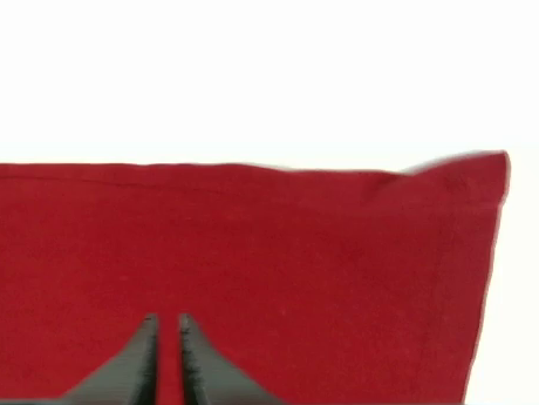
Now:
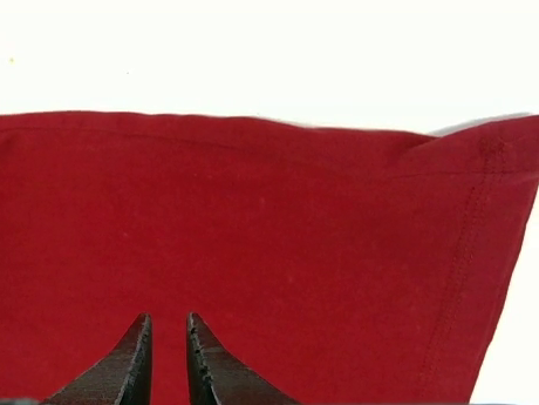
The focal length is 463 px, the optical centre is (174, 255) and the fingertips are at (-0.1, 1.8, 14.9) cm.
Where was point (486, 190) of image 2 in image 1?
[455, 220]
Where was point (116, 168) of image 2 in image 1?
[112, 216]
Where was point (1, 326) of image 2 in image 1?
[4, 374]
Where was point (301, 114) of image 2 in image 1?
[288, 159]
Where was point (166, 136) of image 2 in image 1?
[159, 184]
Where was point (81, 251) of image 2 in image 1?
[80, 296]
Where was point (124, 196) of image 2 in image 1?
[121, 242]
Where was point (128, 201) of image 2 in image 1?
[125, 246]
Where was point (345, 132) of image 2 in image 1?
[324, 173]
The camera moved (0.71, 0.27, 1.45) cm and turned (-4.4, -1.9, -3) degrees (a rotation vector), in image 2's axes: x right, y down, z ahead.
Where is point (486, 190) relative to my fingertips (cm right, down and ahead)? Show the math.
In image 1: (455, 220)
Lens distortion: small
Without the rotation = (455, 220) rotated by (4.4, 1.9, 3) degrees = (481, 199)
Shift in y = 199 - 190 = 9 px, too small to triangulate
Estimated depth ~ 21.6 cm
Right of the camera ~ 14.8 cm
Down from the camera ~ -3.1 cm
From the fingertips = (right, down, depth) - fingertips = (14.8, -3.1, 21.6) - (-0.1, 1.8, 14.9) = (14.9, -4.9, 6.7) cm
Between the fingers? no
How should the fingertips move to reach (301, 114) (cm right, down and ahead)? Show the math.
In image 1: (288, 159)
Lens distortion: small
Without the rotation = (288, 159) rotated by (4.4, 1.9, 3) degrees = (313, 127)
Shift in y = 127 - 114 = 13 px
Pixels from centre = 127 - 255 = -128 px
Depth = (focal length * move down - pixels from centre * move ahead) / shift = (463 * 0.27 - (-128) * 1.45) / 13 = (125.01 - (-185.6)) / 13 = 310.61 / 13 = 23.9 cm
Right of the camera = (x - centre x) * depth / focal length = (301 - 174) * 23.9 / 463 = 6.6 cm
Down from the camera = (y - centre y) * depth / focal length = (114 - 255) * 23.9 / 463 = -7.3 cm
From the fingertips = (right, down, depth) - fingertips = (6.6, -7.3, 23.9) - (-0.1, 1.8, 14.9) = (6.7, -9.1, 9.0) cm
Between the fingers? no
